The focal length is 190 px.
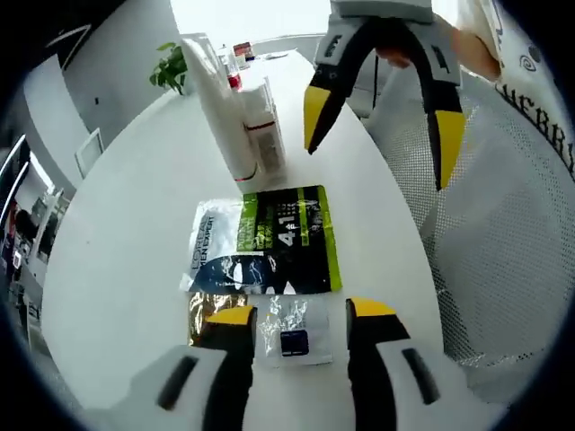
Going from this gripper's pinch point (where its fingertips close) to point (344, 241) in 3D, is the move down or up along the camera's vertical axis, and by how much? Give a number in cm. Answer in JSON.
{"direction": "up", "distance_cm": 2.5}

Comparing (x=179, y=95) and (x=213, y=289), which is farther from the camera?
(x=179, y=95)

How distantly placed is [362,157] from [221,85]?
0.198 metres

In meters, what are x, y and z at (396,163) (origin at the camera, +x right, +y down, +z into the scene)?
(0.143, -0.069, 0.223)

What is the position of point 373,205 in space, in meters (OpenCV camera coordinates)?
(0.091, -0.011, 0.195)

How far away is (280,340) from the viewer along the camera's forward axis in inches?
5.20

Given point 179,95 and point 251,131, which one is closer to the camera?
point 251,131

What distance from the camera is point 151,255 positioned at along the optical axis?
0.195 metres

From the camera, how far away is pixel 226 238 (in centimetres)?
19.2

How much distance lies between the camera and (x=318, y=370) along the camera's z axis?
11.3 cm

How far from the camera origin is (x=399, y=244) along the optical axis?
16.5 cm

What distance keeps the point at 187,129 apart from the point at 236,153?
341mm

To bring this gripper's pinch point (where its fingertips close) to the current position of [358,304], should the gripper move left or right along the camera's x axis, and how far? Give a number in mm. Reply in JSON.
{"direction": "right", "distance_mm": 40}

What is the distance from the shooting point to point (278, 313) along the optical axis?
146 millimetres

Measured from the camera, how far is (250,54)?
1.095 metres

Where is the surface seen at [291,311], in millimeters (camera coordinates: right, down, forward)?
(0, 82, 146)

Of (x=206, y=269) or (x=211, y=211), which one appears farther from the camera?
(x=211, y=211)

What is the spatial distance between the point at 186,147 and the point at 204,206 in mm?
197

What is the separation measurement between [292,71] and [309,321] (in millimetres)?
795

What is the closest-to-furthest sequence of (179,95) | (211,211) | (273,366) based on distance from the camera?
(273,366) < (211,211) < (179,95)

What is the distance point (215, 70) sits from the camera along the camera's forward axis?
10.6 centimetres

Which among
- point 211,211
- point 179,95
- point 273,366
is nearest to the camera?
point 273,366

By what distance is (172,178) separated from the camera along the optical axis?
0.278m

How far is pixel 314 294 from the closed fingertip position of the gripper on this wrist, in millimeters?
40

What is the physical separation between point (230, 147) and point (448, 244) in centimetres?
24.7

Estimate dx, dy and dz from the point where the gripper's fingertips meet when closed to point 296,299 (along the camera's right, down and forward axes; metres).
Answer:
(0.007, 0.022, 0.027)

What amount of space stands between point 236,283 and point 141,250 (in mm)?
164
